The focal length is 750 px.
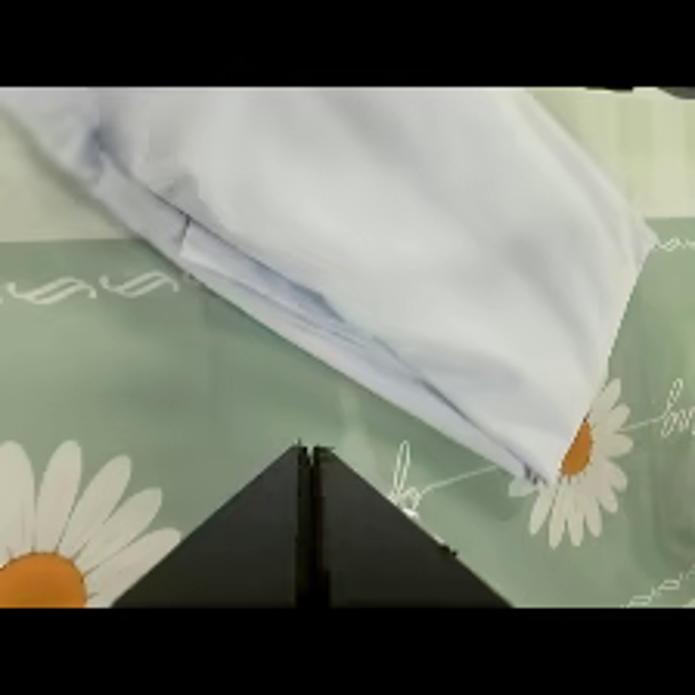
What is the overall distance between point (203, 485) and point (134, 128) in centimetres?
14.9

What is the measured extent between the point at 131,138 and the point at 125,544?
0.532 ft

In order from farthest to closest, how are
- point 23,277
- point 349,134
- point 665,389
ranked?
1. point 665,389
2. point 349,134
3. point 23,277

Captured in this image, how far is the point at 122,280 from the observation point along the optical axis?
29.7 centimetres

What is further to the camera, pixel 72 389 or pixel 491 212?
pixel 491 212

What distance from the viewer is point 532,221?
432mm

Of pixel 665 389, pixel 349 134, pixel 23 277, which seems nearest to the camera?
pixel 23 277

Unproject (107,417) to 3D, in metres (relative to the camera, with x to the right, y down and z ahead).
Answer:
(-0.085, 0.023, 0.291)

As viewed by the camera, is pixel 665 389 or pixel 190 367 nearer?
pixel 190 367

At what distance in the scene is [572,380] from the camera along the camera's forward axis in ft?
1.476

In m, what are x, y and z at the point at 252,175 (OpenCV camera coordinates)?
(-0.031, -0.082, 0.330)

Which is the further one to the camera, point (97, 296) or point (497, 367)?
point (497, 367)

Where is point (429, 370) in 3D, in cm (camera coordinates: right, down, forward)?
(5.5, 0.6, 38.7)

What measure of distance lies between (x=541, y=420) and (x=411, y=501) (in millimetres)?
106

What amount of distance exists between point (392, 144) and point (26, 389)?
0.695 feet

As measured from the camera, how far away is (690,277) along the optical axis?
1.717 feet

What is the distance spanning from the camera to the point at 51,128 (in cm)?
28.2

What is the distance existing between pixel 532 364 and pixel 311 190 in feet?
0.559

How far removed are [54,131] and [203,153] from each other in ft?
0.202

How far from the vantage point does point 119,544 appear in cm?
29.2

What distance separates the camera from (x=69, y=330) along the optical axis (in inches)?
11.20

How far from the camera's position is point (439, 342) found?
0.389 m

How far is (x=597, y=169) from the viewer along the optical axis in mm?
467
